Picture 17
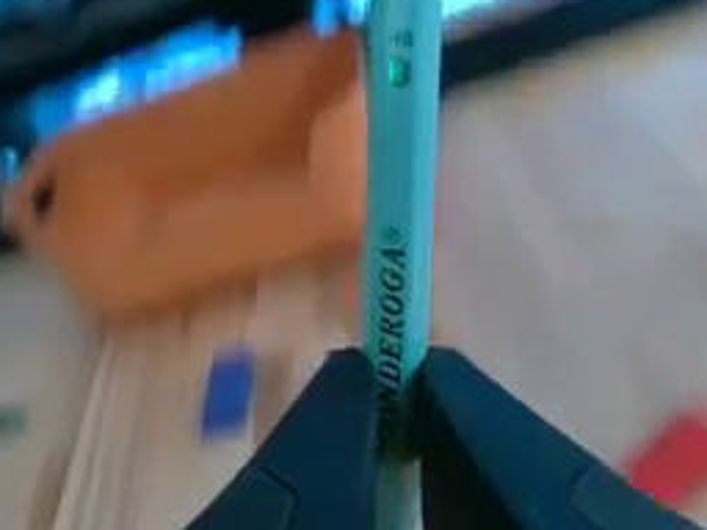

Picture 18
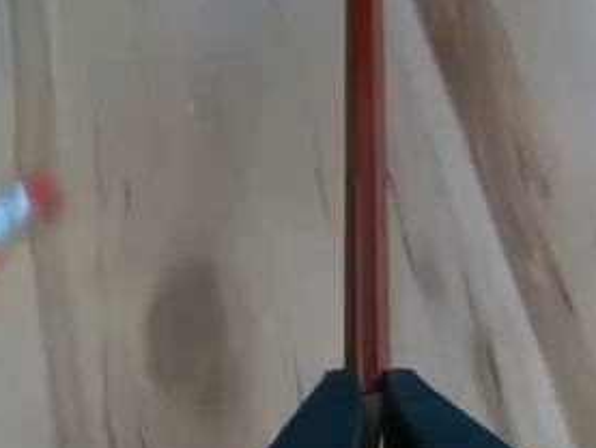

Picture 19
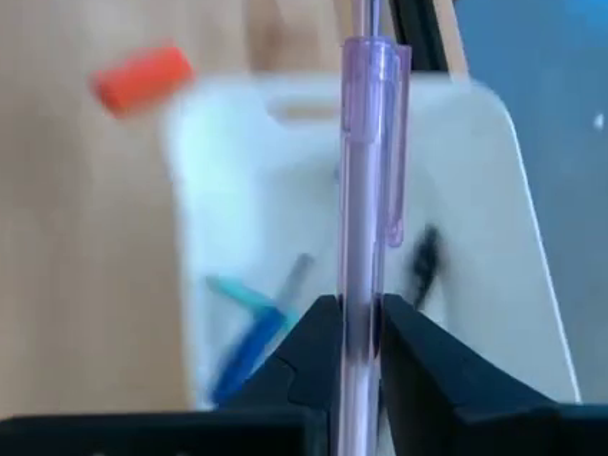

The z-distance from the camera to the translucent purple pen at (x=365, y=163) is 0.109 m.
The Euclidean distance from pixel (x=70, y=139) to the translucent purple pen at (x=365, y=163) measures 0.195 m.
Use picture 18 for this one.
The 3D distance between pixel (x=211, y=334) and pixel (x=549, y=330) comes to 0.065 m.
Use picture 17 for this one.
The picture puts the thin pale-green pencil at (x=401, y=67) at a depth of 0.087 m.
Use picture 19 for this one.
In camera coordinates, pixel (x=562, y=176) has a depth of 1.315 m.
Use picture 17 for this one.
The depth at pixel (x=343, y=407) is 0.088 m.
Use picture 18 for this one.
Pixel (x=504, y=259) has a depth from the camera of 0.134 m.
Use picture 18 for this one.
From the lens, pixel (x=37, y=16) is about 0.181 m away.
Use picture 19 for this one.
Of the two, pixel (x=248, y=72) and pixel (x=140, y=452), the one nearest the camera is pixel (x=140, y=452).
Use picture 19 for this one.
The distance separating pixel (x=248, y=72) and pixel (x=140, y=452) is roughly 0.262 m.
